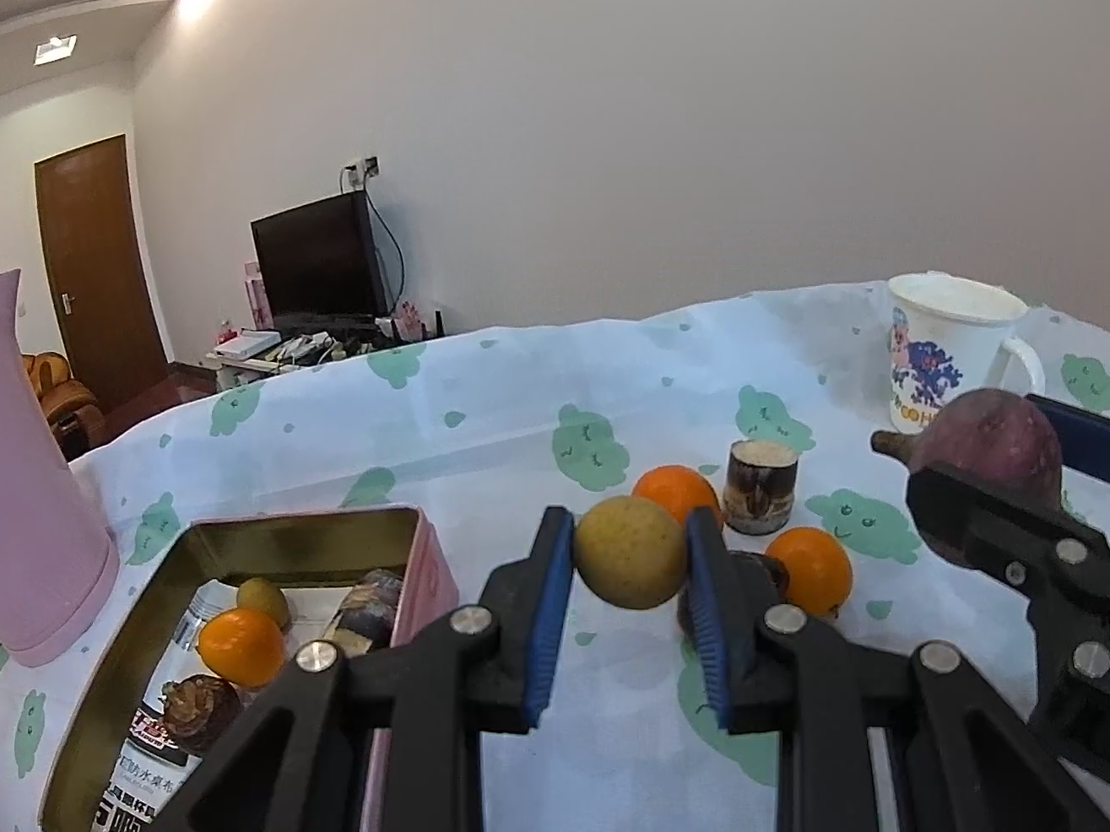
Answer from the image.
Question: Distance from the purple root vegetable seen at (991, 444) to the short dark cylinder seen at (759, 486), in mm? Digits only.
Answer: 136

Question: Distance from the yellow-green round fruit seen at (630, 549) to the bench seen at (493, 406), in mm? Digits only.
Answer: 239

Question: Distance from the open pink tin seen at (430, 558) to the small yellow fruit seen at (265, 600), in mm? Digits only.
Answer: 92

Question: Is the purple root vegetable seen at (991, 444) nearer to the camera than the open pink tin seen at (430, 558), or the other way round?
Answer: purple root vegetable

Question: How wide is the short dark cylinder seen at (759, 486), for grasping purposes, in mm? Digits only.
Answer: 35

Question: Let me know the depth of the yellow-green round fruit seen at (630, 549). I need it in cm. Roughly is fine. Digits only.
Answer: 10

